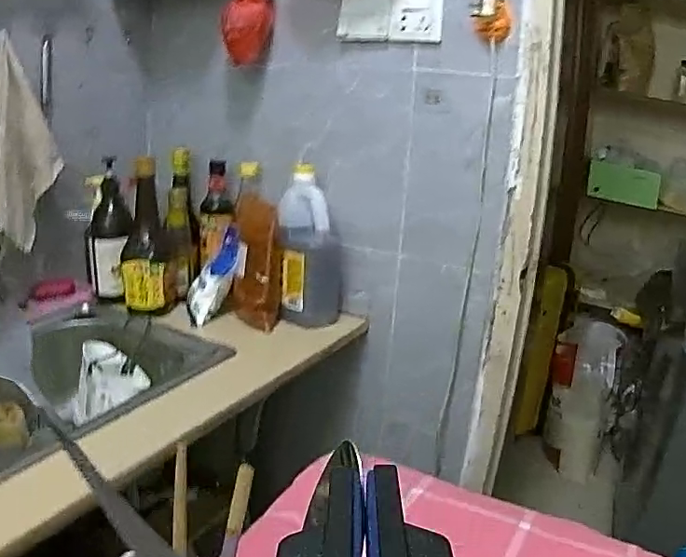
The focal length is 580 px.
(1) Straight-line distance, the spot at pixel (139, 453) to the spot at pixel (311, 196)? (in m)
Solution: 0.485
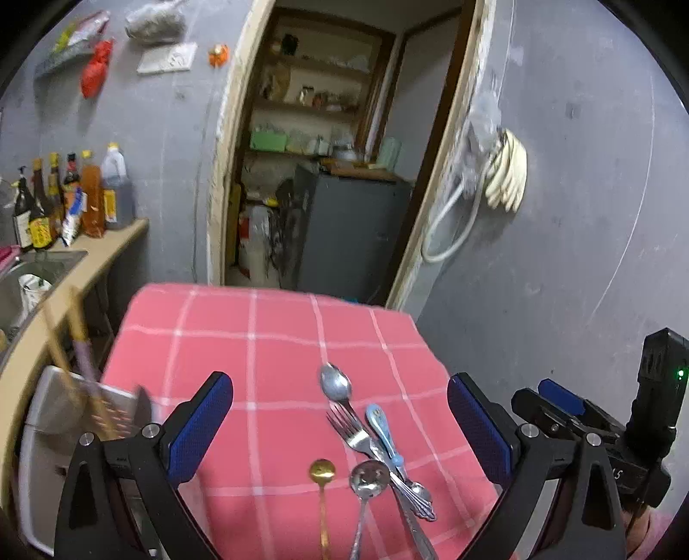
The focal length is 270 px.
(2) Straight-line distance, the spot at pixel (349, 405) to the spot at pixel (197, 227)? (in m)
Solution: 0.691
